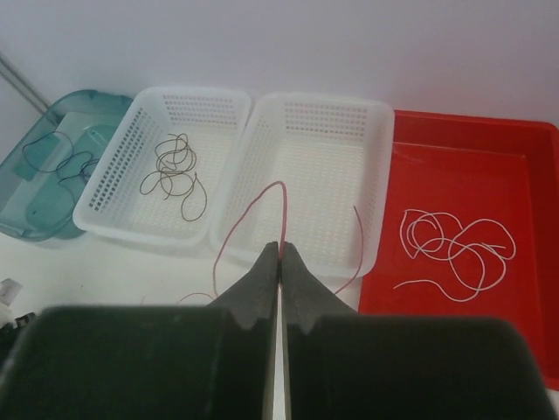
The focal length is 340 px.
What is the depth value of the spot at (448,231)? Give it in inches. ~24 inches.
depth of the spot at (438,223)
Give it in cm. ~61 centimetres.
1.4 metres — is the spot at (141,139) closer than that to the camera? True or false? True.
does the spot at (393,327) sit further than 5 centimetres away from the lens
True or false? False.
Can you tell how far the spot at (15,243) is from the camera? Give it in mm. ~716 millimetres.
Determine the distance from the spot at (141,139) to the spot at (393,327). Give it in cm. ~81 centimetres.
